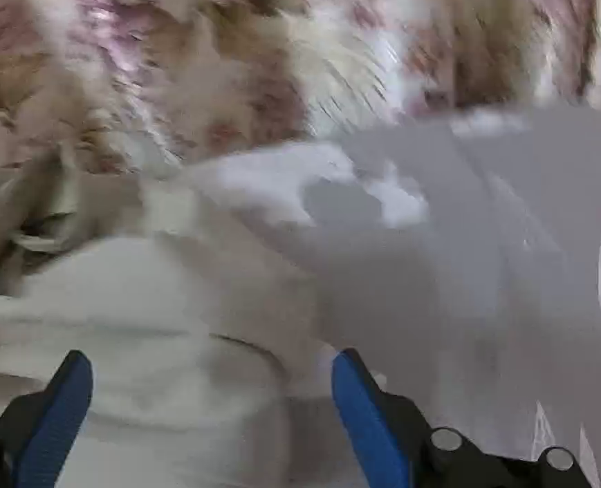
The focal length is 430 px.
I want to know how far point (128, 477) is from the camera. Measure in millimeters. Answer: 133 millimeters
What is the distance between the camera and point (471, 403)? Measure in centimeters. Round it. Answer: 19 centimeters
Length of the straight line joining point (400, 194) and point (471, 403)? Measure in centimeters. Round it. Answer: 15 centimeters
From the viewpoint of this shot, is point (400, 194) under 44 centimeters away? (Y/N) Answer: Y
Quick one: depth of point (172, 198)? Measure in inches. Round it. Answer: 11 inches
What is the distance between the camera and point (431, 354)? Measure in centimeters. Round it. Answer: 21 centimeters
